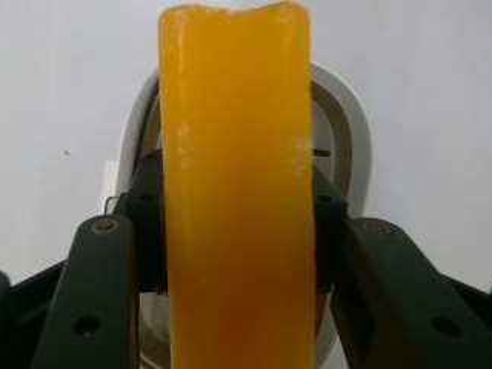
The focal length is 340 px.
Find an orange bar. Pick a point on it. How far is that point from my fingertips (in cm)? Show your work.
Where the fingertips would meet: pixel (229, 190), depth ≈ 11.2 cm
Orange bar: pixel (234, 77), depth ≈ 7.0 cm
Ahead = object depth − fingertip depth = 7.0 − 11.2 = -4.2 cm
Right of the fingertips ≈ -0.3 cm
Down from the fingertips ≈ -2.4 cm
Total distance = √(ahead² + right² + down²) = √((-4.2)² + (-0.3)² + (-2.4)²) = 4.8 cm
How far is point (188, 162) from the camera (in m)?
0.072
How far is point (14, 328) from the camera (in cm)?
6.2
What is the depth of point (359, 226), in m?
0.077
